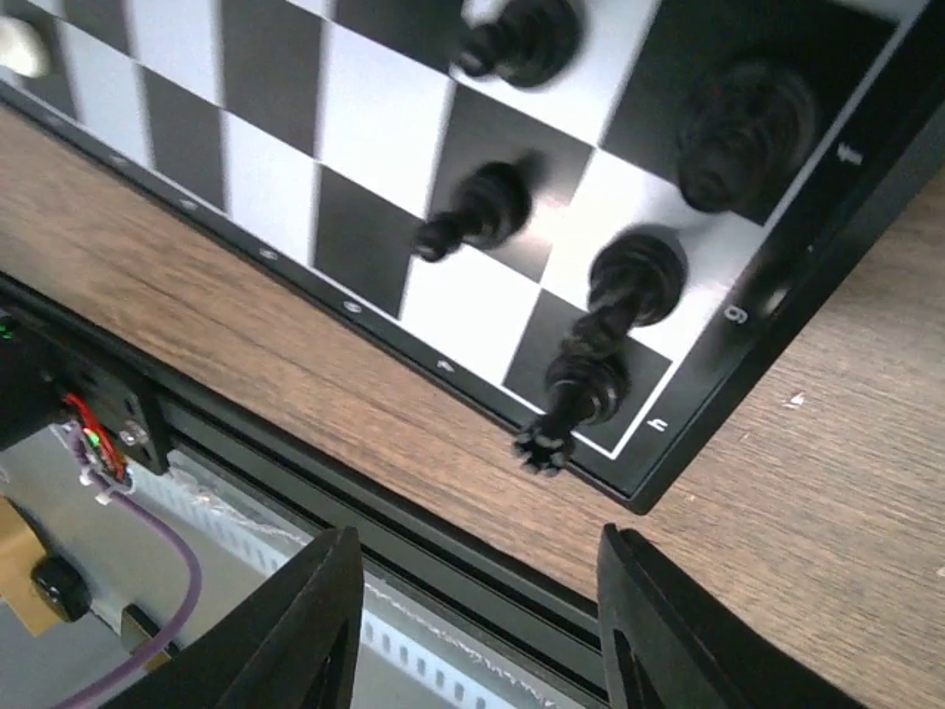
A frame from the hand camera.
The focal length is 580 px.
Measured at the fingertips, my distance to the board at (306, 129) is 11 centimetres.
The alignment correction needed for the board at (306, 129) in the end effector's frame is 4 centimetres left and 6 centimetres up.
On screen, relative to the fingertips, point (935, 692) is lower.
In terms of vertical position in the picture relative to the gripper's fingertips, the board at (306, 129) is further up.
